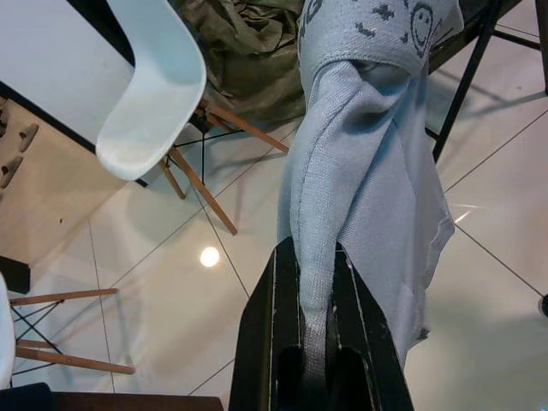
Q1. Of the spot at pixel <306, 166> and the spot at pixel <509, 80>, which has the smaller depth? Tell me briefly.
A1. It looks like the spot at pixel <306, 166> is nearer.

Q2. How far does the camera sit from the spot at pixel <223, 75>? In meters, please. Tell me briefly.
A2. It's 1.116 metres away.

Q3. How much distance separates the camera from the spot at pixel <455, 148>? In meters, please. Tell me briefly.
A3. That's 0.940 metres.

